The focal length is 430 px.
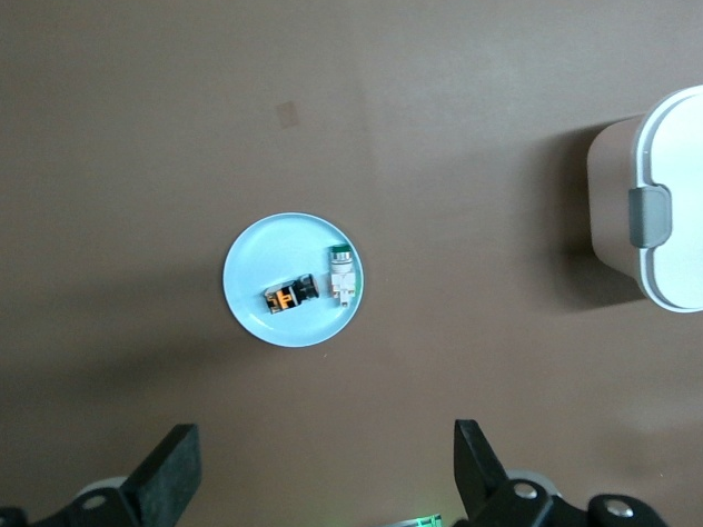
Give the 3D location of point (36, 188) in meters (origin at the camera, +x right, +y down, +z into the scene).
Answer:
(-0.403, -0.096, 0.552)

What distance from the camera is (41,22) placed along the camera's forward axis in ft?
1.685

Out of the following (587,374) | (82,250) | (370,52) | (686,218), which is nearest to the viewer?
(686,218)

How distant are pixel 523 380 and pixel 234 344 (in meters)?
0.431

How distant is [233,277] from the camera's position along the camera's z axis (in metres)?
0.580

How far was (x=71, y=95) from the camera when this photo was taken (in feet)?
1.742

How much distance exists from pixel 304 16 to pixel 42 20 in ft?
1.005

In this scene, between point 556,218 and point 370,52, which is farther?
point 556,218

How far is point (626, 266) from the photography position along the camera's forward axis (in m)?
0.501

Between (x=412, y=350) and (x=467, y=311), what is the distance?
9.8 centimetres

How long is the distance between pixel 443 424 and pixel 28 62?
73.0cm

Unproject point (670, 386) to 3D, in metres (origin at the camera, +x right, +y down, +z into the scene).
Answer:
(0.496, 0.191, 0.656)

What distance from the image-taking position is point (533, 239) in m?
0.598

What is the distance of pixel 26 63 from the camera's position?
1.713 ft

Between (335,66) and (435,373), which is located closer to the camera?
(335,66)

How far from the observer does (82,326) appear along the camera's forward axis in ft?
1.945

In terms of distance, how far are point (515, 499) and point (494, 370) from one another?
1.886 ft

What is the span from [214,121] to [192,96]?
3.9 cm

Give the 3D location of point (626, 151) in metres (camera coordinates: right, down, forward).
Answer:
(0.295, -0.120, 0.455)

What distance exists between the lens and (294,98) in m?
0.544

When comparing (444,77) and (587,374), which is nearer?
(444,77)

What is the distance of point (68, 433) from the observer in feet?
2.049

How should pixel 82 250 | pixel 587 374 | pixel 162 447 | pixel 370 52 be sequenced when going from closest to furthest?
pixel 162 447 < pixel 370 52 < pixel 82 250 < pixel 587 374
